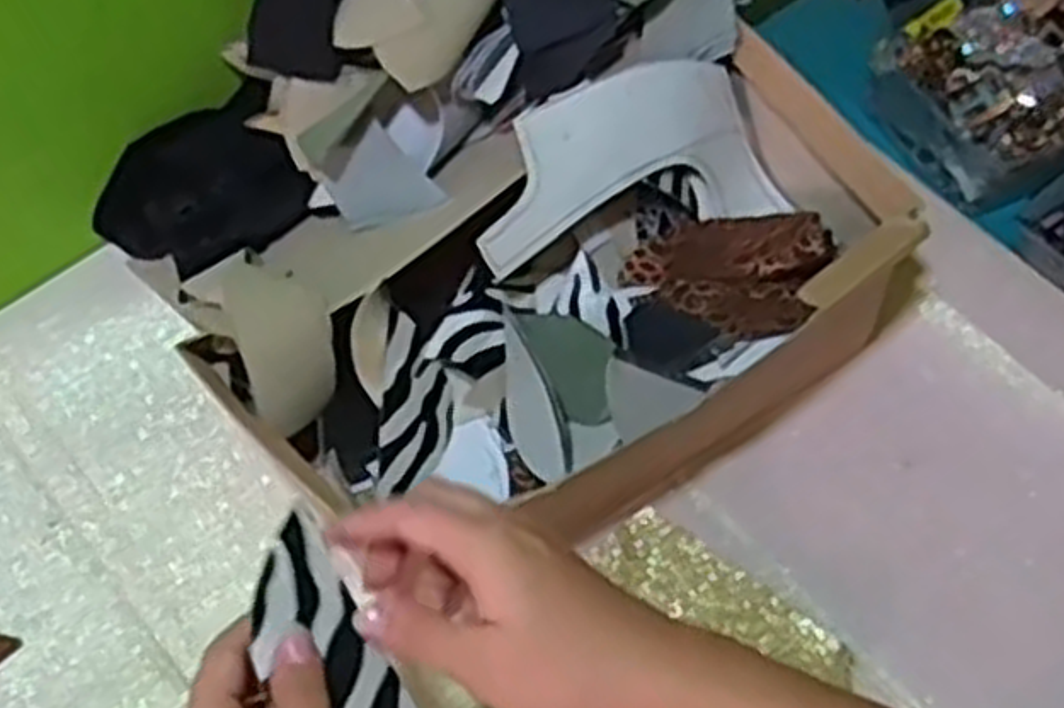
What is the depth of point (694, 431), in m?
0.61
